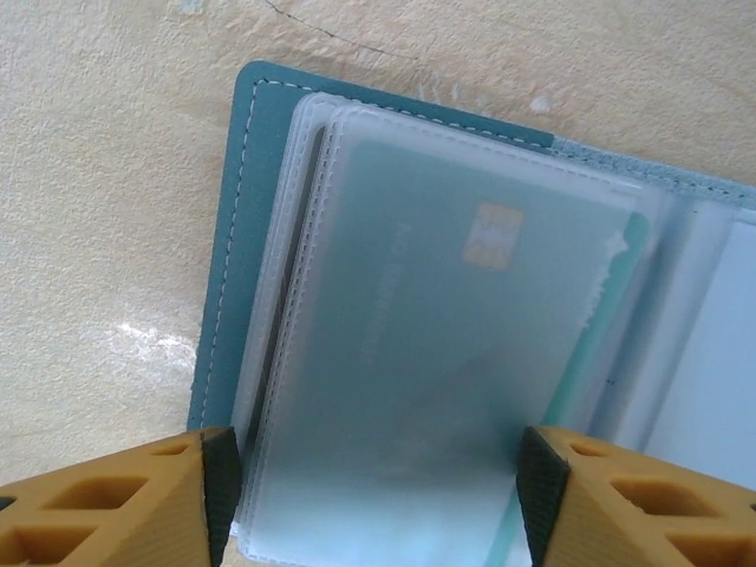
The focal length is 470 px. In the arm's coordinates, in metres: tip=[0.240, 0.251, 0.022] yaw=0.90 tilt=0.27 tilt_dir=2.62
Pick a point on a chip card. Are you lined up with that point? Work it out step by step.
Chip card: at (471, 354)
Going straight down, the gripper lands at: (378, 448)
Gap right in the picture ≈ 0.017 m
Gap up in the picture ≈ 0.021 m
Picture right, in the arm's axes = (cos(yaw), sin(yaw)) = (cos(0.90), sin(0.90)) = (0.622, 0.783)
Picture up, in the arm's axes = (-sin(yaw), cos(yaw)) = (-0.783, 0.622)
Move = gap right × picture right + gap up × picture up = 0.017 × (0.622, 0.783) + 0.021 × (-0.783, 0.622) = (-0.006, 0.026) m
Target = tip + move = (0.240, 0.251) + (-0.006, 0.026) = (0.234, 0.277) m
Length of the move = √((-0.006)² + 0.026²) = 0.027 m
Lined up (within 0.02 m)? 0.027 ≥ 0.02, so no
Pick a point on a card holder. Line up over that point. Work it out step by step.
Card holder: at (219, 331)
Going straight down, the gripper lands at: (378, 448)
Gap right in the picture ≈ -0.034 m
Gap up in the picture ≈ 0.023 m
Picture right, in the arm's axes = (cos(yaw), sin(yaw)) = (cos(0.90), sin(0.90)) = (0.622, 0.783)
Picture up, in the arm's axes = (-sin(yaw), cos(yaw)) = (-0.783, 0.622)
Move = gap right × picture right + gap up × picture up = -0.034 × (0.622, 0.783) + 0.023 × (-0.783, 0.622) = (-0.039, -0.012) m
Target = tip + move = (0.240, 0.251) + (-0.039, -0.012) = (0.201, 0.239) m
Length of the move = √((-0.039)² + (-0.012)²) = 0.041 m
Lined up before moving (within 0.02 m)? 0.041 ≥ 0.02, so no
